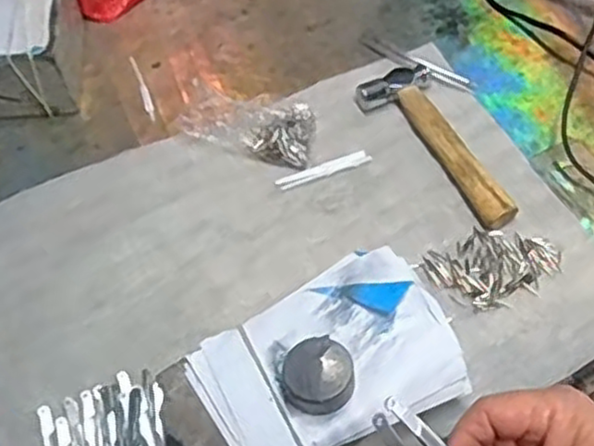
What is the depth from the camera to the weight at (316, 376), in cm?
40.1
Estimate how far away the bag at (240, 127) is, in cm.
53.8
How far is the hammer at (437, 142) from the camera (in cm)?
53.8
